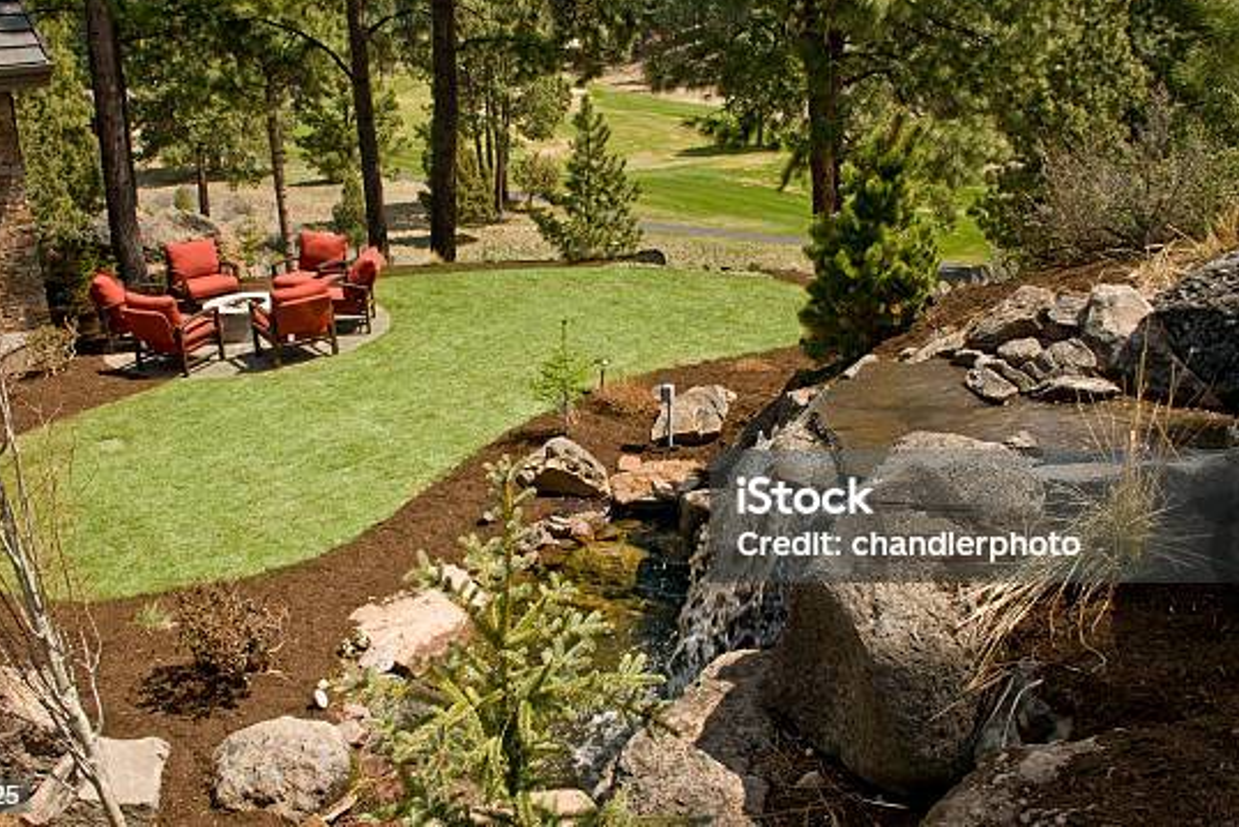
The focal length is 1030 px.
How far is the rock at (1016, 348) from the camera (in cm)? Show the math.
Edge pixels: (997, 357), (1041, 343)
Actual size ~ 33.5 cm
Size in pixels = sqrt((1041 - 997)**2 + (357 - 343)**2) = 46 px
Distance = focal length * actual size / size in pixels = 1030 * 33.5 / 46 = 750.1 cm
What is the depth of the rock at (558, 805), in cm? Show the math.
Edge pixels: (531, 803), (595, 803)
Actual size ~ 32.4 cm
Size in pixels = 595 - 531 = 64 px
Distance = focal length * actual size / size in pixels = 1030 * 32.4 / 64 = 521.4 cm
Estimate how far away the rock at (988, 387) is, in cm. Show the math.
Edge pixels: (967, 370), (1010, 400)
Actual size ~ 36.4 cm
Size in pixels = sqrt((1010 - 967)**2 + (400 - 370)**2) = 52 px
Distance = focal length * actual size / size in pixels = 1030 * 36.4 / 52 = 721.0 cm
